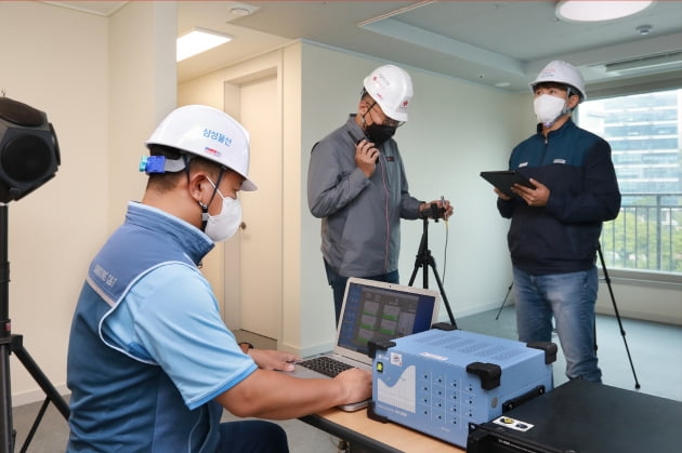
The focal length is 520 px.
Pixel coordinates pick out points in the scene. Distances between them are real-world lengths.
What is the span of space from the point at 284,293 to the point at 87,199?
1.68 metres

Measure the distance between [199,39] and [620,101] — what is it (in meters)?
4.49

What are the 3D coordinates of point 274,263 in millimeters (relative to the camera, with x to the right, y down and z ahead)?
(-591, 327, 4582)

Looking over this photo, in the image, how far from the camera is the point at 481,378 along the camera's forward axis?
1.03 m

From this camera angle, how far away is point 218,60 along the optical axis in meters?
4.60

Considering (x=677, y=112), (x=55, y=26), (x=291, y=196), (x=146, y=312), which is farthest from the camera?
(x=677, y=112)

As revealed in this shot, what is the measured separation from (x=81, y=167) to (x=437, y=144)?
333 cm

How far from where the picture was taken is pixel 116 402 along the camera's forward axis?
3.49 ft

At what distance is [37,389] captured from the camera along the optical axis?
124 inches

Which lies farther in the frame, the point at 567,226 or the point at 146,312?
the point at 567,226

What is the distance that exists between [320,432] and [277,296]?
1884 millimetres

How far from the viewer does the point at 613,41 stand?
4633mm

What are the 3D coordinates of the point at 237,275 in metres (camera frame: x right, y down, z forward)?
(-1.01, 0.47, 5.02)

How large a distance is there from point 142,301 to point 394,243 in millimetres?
1422

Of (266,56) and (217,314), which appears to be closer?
(217,314)

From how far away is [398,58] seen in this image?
4.69m

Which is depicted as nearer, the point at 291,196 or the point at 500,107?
the point at 291,196

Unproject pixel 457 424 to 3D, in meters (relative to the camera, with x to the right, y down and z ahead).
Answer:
(0.24, 0.42, 1.08)

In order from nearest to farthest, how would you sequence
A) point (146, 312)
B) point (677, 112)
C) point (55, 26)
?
1. point (146, 312)
2. point (55, 26)
3. point (677, 112)

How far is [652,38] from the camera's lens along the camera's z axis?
456 cm

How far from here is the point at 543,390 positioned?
1202 millimetres

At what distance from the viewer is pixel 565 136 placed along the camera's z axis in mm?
2283

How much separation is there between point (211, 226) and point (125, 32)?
2.46 meters
